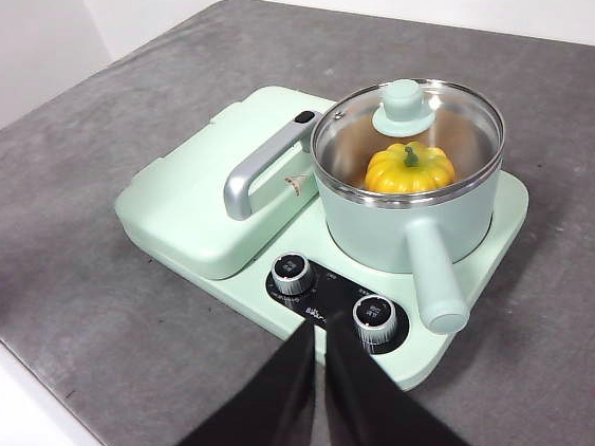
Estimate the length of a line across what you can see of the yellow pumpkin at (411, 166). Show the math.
Actual size ≈ 7.5 cm
Opposite edges: (366, 171), (452, 163)
Size in pixels = √((452 - 366)² + (171 - 163)²) = 86 px
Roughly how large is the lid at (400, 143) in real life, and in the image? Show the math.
Actual size ≈ 15.3 cm
Opposite edges: (312, 143), (502, 143)
Size in pixels = 502 - 312 = 190 px
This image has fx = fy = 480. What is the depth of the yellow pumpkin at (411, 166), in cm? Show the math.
Distance = focal length × actual size / size in pixels = 480 × 7.5 / 86 = 41.9 cm
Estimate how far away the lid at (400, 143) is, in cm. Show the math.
Distance = focal length × actual size / size in pixels = 480 × 15.3 / 190 = 38.7 cm
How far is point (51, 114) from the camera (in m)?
0.82
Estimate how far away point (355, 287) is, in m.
0.40
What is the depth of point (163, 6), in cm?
126.3
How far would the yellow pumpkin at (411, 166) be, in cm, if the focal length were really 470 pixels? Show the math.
Distance = focal length × actual size / size in pixels = 470 × 7.5 / 86 = 41.0 cm
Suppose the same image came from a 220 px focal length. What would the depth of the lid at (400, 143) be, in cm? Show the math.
Distance = focal length × actual size / size in pixels = 220 × 15.3 / 190 = 17.7 cm
